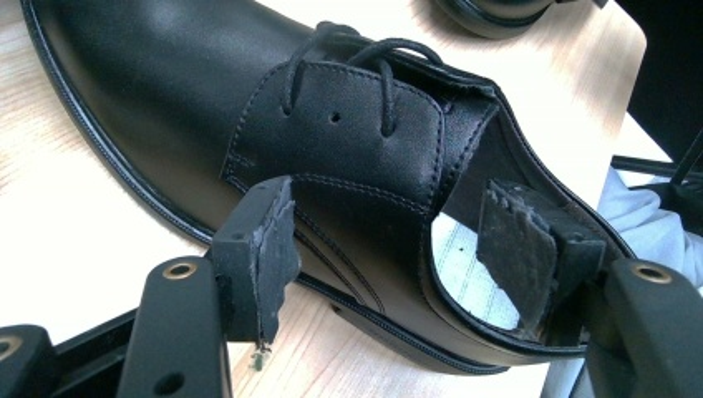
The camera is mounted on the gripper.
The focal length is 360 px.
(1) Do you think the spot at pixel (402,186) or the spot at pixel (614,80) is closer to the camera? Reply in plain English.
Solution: The spot at pixel (402,186), I think.
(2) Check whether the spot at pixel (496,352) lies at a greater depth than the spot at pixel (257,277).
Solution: Yes.
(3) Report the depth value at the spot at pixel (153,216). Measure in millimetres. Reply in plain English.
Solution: Close to 164 millimeters.
